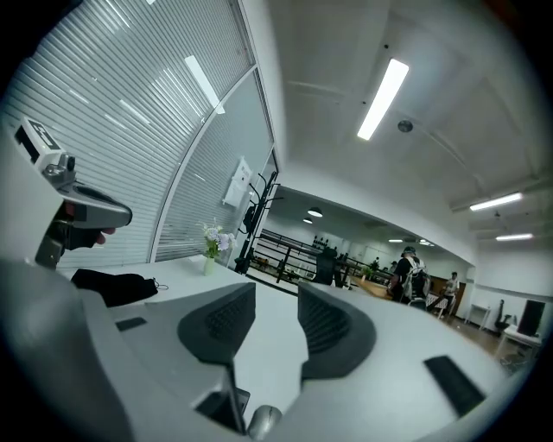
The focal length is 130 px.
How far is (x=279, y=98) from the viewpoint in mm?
1302

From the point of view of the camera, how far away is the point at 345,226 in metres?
4.337

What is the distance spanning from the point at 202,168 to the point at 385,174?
3558 mm

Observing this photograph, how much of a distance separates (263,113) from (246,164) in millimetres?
612

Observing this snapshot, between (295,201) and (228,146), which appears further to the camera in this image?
(295,201)

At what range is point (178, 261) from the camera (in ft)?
2.408

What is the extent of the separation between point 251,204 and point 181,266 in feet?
3.921

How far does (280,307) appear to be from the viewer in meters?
0.675

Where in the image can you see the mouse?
(262, 422)

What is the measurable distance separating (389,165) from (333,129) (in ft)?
5.386

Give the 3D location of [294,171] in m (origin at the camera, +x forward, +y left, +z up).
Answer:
(2.797, -0.405, 1.078)

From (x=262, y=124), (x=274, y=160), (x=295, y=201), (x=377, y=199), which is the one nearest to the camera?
(x=262, y=124)

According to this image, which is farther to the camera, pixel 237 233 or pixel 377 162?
pixel 377 162

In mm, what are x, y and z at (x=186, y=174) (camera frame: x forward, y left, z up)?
(675, 543, 271)

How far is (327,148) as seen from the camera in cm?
271.6

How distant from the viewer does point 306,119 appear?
2270 millimetres

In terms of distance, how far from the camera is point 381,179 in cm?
245.4

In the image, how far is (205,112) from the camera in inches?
23.38
